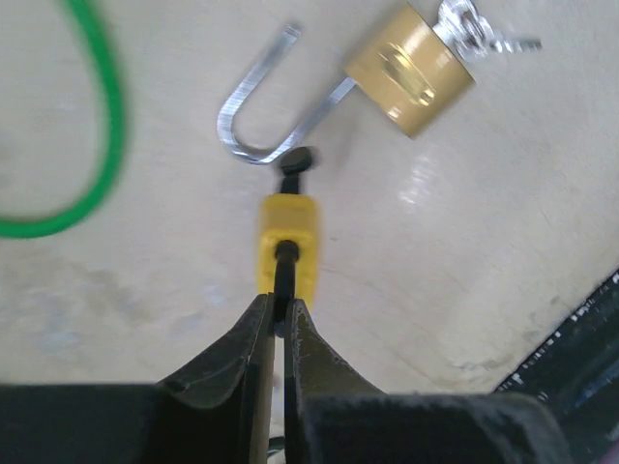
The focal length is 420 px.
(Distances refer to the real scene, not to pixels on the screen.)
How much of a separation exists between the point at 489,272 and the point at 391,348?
9.9 centimetres

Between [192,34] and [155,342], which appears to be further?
[155,342]

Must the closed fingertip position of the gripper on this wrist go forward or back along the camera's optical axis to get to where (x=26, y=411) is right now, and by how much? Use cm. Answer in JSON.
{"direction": "back", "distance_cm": 11.6}

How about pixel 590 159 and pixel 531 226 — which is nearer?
pixel 590 159

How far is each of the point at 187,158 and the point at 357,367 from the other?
0.217 m

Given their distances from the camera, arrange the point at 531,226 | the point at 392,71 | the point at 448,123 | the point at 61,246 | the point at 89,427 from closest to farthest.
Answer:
the point at 89,427
the point at 392,71
the point at 448,123
the point at 531,226
the point at 61,246

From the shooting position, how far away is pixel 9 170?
276mm

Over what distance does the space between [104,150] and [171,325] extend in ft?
0.484

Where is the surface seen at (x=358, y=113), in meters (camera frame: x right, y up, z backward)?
(0.029, 0.070, -0.248)

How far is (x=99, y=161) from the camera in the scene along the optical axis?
27.0 cm

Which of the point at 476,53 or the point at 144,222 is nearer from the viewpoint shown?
the point at 476,53

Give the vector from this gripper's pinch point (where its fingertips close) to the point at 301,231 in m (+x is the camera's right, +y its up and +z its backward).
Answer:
(0.007, 0.026, -0.018)

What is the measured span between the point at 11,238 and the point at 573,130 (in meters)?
0.387

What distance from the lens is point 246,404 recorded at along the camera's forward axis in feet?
0.223

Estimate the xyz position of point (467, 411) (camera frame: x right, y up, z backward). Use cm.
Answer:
(1.2, -1.4, -3.3)

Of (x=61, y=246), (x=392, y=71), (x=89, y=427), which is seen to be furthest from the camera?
(x=61, y=246)

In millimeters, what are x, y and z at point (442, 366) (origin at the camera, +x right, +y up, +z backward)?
(110, -112, -344)

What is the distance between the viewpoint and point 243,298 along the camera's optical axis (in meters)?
0.319

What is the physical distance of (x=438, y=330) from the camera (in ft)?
1.069

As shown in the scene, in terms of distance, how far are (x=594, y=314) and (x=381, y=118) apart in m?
0.220

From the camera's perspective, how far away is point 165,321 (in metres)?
0.334

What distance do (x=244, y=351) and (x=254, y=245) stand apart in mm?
207

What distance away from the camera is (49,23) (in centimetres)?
23.2

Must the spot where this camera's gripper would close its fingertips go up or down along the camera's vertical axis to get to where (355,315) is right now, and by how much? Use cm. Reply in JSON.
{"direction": "down", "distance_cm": 3.9}

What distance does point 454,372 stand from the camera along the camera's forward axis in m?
0.347

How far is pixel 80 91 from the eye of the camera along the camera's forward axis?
0.818 ft

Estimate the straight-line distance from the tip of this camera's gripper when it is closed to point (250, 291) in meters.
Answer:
0.172
